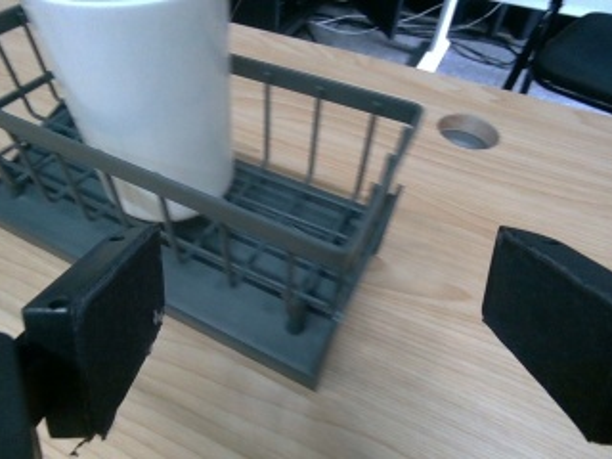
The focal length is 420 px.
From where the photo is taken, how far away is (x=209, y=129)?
0.169m

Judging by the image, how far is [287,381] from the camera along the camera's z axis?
7.87 inches

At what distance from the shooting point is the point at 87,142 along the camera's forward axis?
6.62 inches

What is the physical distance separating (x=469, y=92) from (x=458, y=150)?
0.092 metres

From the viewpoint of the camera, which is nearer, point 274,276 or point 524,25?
point 274,276

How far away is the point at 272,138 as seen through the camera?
0.324 m

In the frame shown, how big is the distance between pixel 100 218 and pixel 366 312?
0.159 m

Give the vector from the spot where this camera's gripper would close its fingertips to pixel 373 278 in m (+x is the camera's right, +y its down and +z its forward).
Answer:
(0.037, 0.022, 0.132)

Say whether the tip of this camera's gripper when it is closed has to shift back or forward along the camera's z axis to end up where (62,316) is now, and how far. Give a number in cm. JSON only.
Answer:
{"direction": "back", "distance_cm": 5.4}

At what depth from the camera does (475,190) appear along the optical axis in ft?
0.992

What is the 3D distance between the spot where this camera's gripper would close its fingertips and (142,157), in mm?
90

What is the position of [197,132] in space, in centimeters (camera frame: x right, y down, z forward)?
(-4.4, -3.9, 16.5)

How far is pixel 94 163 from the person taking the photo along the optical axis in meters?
0.151

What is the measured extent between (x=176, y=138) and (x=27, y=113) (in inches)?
9.86

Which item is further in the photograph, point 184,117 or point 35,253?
point 35,253

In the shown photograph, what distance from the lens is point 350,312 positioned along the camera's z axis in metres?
0.228

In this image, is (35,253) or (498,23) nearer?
(35,253)

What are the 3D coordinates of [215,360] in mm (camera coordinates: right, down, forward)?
(-45, 65, 203)

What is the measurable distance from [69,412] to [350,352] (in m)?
0.164

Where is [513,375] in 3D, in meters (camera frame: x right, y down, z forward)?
(0.103, 0.073, 0.212)

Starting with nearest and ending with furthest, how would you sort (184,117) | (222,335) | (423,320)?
(184,117) → (222,335) → (423,320)

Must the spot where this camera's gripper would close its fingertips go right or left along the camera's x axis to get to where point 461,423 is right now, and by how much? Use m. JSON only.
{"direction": "right", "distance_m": 0.069}

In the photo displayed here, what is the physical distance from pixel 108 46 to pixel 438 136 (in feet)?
0.901

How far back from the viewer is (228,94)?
0.580 feet

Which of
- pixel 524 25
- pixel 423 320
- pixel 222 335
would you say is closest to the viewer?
pixel 222 335

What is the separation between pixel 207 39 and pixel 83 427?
0.416 feet

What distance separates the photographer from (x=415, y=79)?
40.2cm
